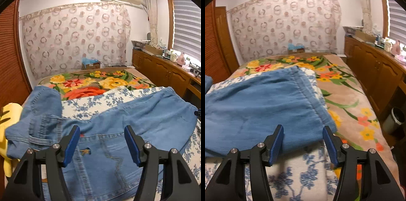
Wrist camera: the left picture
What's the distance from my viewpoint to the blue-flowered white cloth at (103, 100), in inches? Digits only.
14.1

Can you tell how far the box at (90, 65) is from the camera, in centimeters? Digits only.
175.1

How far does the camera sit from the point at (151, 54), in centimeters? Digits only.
144.3

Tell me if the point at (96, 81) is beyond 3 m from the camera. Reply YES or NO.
NO.

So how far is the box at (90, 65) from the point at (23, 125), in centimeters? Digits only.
173.4

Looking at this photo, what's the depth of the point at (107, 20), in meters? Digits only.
1.431

